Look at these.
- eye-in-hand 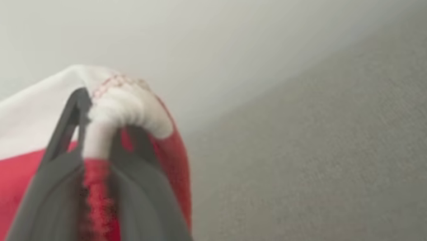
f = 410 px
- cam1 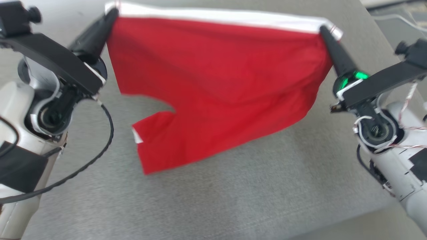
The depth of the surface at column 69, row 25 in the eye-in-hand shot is 49.4 cm.
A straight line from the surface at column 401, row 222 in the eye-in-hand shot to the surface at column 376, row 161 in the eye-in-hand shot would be 4.8 cm long.
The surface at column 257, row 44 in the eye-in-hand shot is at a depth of 50.2 cm.
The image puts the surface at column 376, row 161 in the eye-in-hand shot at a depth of 30.4 cm.
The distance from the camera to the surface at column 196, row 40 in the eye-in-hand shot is 50.3 cm.
